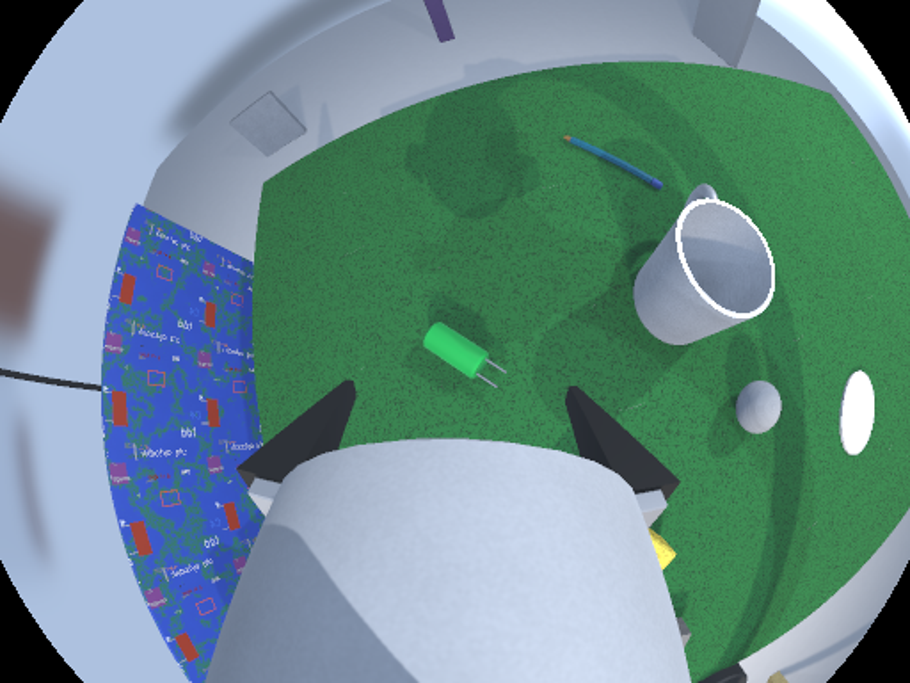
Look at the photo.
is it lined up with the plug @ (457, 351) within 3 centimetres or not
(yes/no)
No.
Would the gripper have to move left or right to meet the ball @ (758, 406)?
Right.
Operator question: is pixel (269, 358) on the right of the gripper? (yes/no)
No.
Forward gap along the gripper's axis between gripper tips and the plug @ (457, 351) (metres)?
Approximately 0.104 metres.
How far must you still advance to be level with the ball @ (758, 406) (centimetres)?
Approximately 2.6 centimetres.
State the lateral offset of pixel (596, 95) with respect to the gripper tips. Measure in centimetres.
Right: 15.7 centimetres.
